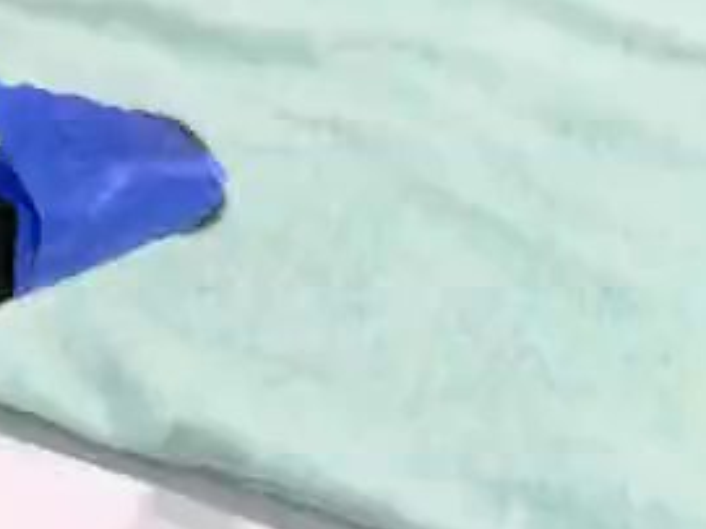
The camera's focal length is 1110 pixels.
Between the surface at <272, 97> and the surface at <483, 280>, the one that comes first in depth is the surface at <483, 280>.
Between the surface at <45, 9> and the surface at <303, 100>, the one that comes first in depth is the surface at <303, 100>.
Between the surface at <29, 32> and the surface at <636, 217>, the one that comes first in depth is the surface at <636, 217>.
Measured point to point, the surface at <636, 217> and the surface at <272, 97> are 101 mm apart.
